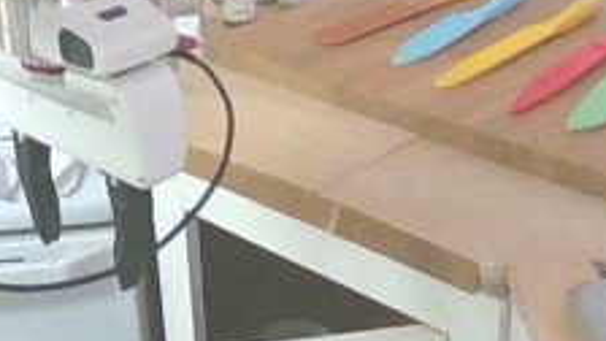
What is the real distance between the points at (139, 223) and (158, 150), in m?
0.090
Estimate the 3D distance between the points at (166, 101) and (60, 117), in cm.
9.2
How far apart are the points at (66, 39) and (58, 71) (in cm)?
4.6
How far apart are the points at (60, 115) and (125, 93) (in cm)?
8.7
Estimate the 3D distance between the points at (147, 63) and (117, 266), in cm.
16.1
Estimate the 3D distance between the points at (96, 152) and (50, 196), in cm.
11.4
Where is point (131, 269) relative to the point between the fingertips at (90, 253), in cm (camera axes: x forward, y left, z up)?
-3.6, -3.2, -0.7
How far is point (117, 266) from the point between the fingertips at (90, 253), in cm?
5.1
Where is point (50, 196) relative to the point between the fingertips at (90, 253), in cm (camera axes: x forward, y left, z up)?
1.1, 3.2, 4.2
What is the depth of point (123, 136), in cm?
68.4
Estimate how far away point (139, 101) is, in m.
0.666
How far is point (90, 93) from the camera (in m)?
0.701
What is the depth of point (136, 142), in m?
0.670
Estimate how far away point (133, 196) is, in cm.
73.4
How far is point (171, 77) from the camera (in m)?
0.683
